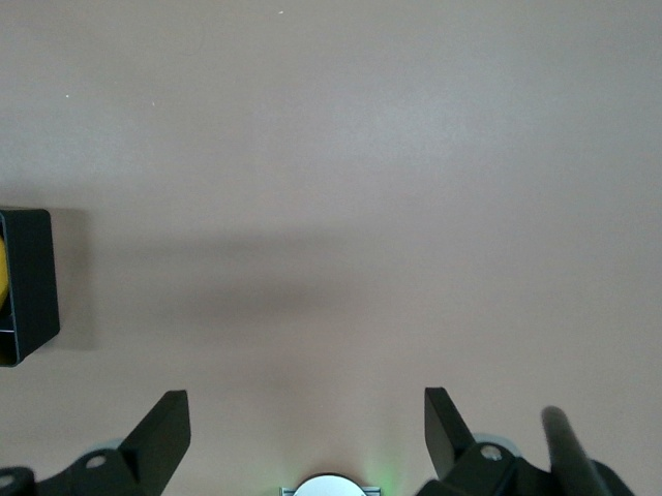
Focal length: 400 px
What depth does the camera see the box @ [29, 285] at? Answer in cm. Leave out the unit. 62.0
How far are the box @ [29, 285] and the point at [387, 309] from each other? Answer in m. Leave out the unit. 0.570
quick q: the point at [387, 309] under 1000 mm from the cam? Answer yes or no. yes
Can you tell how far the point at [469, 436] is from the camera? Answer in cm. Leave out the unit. 11.5
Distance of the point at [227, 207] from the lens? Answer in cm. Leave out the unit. 65.3
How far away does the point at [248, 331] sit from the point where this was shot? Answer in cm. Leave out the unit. 69.3
